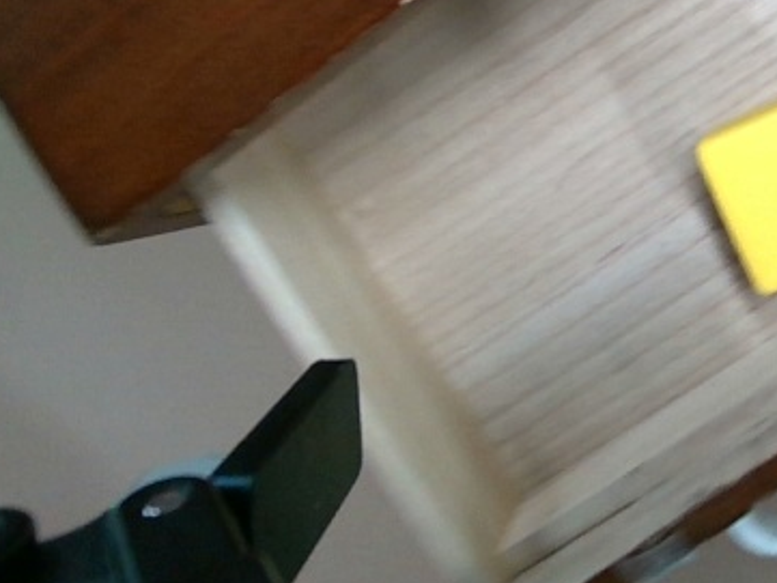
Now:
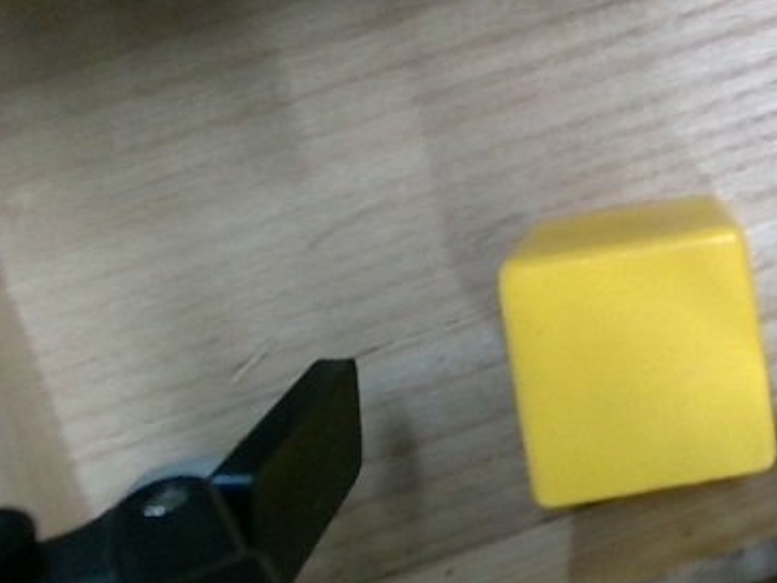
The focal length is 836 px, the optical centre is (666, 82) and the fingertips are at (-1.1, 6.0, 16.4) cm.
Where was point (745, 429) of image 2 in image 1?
out of view
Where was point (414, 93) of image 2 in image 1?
[599, 64]
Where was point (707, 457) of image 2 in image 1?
out of view
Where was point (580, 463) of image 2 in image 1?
out of view
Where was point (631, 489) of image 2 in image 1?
out of view
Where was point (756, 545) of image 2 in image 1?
out of view
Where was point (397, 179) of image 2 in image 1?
[603, 126]
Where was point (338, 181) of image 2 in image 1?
[564, 138]
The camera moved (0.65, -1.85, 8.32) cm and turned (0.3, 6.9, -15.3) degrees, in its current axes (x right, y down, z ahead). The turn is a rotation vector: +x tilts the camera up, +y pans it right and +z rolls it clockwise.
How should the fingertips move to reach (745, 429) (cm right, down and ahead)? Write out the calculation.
Match in image 1: out of view, so can't triangulate
Depth ≈ 16.3 cm
Right of the camera = (x - centre x) · depth / focal length = (745 - 666) · 16.3 / 836 = 1.5 cm
Down from the camera = (y - centre y) · depth / focal length = (429 - 82) · 16.3 / 836 = 6.8 cm
Offset = (right, down, depth) - fingertips = (1.5, 6.8, 16.3) - (-1.1, 6.0, 16.4) = (2.6, 0.8, -0.1) cm
If I closed now, would that point be between the fingertips? maybe
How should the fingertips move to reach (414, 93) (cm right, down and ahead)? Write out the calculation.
Match in image 1: (599, 64)
Lens distortion: small
Without the rotation = (599, 64) rotated by (-0.3, -6.9, 15.3) degrees = (504, 37)
Shift in x = 504 - 414 = 90 px
Pixels from centre = 504 - 666 = -162 px
Depth = (focal length · move right - pixels from centre · move ahead) / shift = (836 · 0.65 - (-162) · 8.32) / 90 = (543.4 - (-1347.84)) / 90 = 1891.24 / 90 = 21.0 cm
Right of the camera = (x - centre x) · depth / focal length = (414 - 666) · 21.0 / 836 = -6.3 cm
Down from the camera = (y - centre y) · depth / focal length = (93 - 82) · 21.0 / 836 = 0.3 cm
Offset = (right, down, depth) - fingertips = (-6.3, 0.3, 21.0) - (-1.1, 6.0, 16.4) = (-5.2, -5.7, 4.6) cm
If I closed now, would that point be between the fingertips? no
